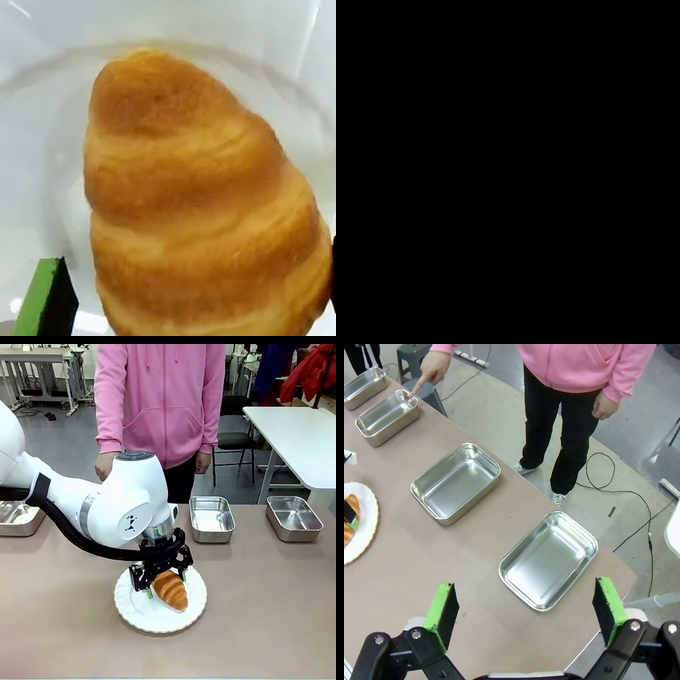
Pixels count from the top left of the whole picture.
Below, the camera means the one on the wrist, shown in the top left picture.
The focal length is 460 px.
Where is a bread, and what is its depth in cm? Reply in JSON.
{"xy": [193, 212], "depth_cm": 10.1}
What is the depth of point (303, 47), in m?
0.113
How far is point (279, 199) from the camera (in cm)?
11.0
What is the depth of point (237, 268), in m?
0.104
